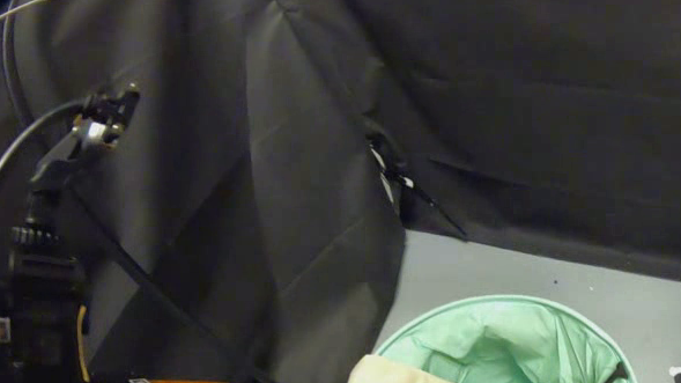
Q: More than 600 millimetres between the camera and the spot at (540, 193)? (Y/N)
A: Y
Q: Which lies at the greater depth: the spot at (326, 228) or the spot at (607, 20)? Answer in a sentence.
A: The spot at (326, 228), it's more distant.
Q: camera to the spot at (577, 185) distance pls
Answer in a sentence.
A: It's roughly 737 millimetres from the lens.
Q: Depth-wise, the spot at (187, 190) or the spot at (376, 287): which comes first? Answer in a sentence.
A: The spot at (187, 190) sits closer.
